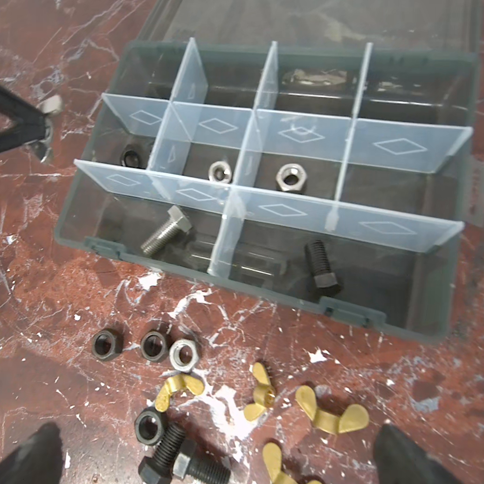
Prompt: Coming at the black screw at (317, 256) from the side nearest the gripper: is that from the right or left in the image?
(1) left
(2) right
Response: 1

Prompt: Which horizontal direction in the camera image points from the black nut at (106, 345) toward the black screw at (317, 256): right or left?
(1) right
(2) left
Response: 1

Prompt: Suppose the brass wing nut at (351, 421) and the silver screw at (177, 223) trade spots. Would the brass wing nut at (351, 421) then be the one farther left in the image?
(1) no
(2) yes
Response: 2

